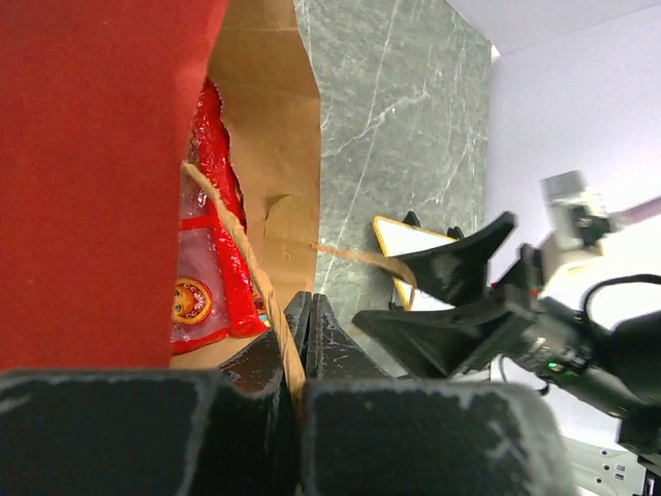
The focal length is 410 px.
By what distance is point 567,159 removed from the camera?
0.83 metres

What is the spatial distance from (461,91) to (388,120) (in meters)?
0.26

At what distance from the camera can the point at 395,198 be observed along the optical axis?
67.9 cm

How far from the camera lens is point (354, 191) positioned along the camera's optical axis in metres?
0.61

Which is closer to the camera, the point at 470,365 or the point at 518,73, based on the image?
the point at 470,365

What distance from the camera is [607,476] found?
0.48m

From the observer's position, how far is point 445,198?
2.594ft

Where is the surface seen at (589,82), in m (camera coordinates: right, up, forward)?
(0.525, 0.340, 0.807)

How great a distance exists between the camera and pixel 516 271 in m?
0.29

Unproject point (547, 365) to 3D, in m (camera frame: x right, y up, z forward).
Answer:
(0.157, -0.082, 0.287)

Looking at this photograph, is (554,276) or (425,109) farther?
(425,109)

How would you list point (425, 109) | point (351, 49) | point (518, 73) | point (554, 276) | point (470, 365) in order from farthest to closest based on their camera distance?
point (518, 73), point (425, 109), point (351, 49), point (470, 365), point (554, 276)

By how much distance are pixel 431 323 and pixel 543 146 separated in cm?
75.6

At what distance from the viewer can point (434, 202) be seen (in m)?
0.76

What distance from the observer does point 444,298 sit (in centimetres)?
36.8

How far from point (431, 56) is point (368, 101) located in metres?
0.21

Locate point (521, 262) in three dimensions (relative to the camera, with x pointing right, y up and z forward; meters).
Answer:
(0.137, -0.009, 0.287)

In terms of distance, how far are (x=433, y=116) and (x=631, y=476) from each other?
0.61 metres

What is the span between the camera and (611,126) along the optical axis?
2.539 ft

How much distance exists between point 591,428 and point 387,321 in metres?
0.73

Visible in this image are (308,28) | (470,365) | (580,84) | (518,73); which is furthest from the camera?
(518,73)

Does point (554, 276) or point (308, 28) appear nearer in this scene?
point (554, 276)

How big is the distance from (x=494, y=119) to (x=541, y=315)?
79.4 cm
